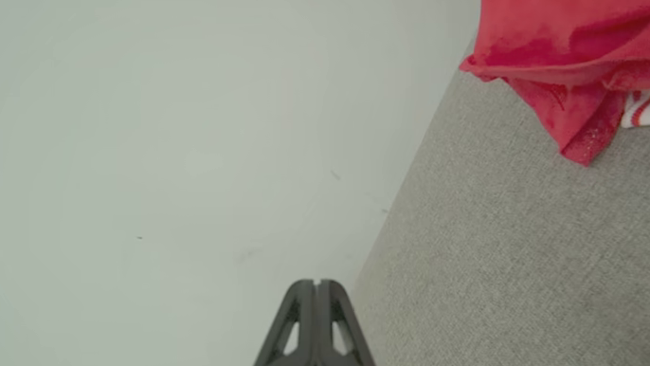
Query: What distance separates the spot at pixel 536,48 from the camera? (Unit: millimetres)
Result: 194 mm.
Query: What distance separates the spot at pixel 642,181 from the camera? (Unit: millimetres)
Result: 172 mm.
Query: What distance separates the spot at pixel 551,159 from the camera? (Unit: millimetres)
Result: 225 mm.
Query: What distance separates the spot at pixel 270,230 from the camera? (Unit: millimetres)
Result: 696 mm.
Query: What distance separates the spot at pixel 472,273 from the camera? (Unit: millimetres)
Result: 253 mm.
Query: What distance separates the spot at pixel 430,14 from the camera? (Unit: millimetres)
Result: 625 mm.
Query: Report the depth value at the spot at pixel 464,178. (Unit: millimetres)
Result: 308 mm.
